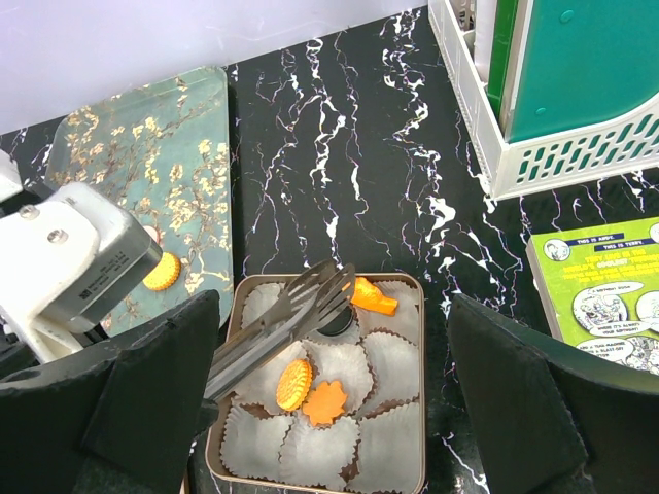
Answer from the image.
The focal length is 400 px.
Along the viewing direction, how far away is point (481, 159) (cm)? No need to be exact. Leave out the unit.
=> 45
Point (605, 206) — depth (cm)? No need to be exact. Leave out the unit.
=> 41
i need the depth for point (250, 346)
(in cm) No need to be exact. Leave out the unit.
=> 28
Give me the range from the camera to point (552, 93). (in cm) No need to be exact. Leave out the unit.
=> 31
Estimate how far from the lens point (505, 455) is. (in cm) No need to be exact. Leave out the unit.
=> 10
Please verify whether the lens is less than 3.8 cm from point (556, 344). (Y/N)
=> N
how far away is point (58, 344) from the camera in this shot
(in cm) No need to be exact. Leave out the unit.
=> 13
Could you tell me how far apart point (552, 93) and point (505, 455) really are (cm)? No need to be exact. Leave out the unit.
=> 30
